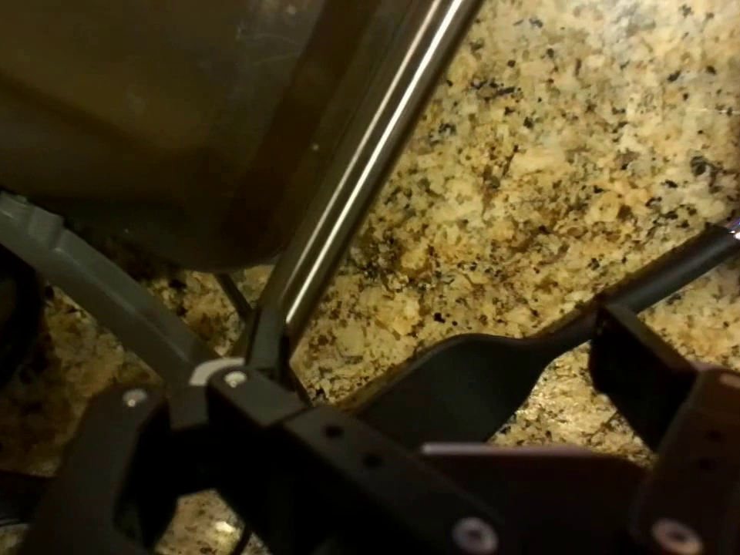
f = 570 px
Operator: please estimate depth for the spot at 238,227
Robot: Approximately 25.3 centimetres
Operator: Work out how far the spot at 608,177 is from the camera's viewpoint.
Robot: Approximately 39.6 centimetres
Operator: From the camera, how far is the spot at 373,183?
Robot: Approximately 18.2 centimetres
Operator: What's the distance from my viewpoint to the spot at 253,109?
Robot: Approximately 22.8 centimetres
